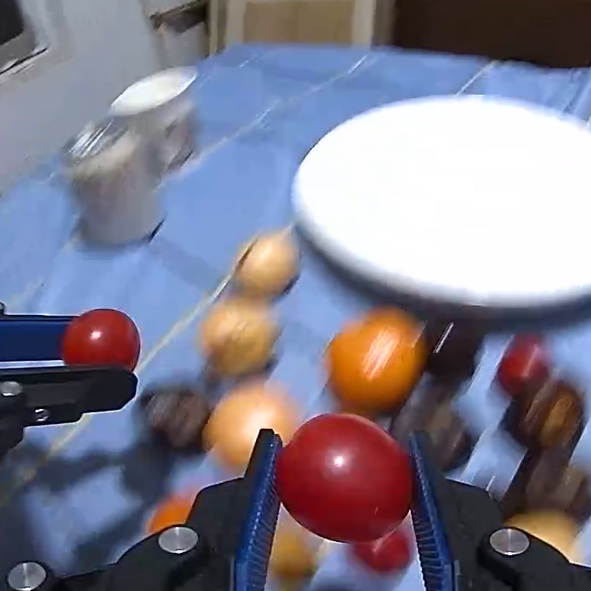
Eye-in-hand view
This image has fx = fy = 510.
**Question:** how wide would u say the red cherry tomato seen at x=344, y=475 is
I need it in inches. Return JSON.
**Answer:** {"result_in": 1.2}

